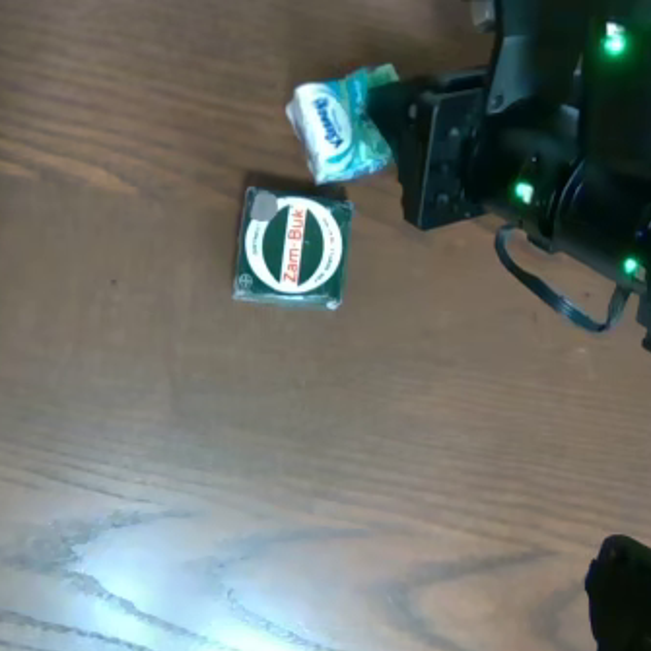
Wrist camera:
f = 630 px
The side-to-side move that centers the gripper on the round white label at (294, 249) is 0.8 centimeters right.
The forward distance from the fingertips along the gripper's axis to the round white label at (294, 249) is 28.1 centimeters.
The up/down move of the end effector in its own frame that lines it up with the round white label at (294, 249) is 3.5 centimeters down.
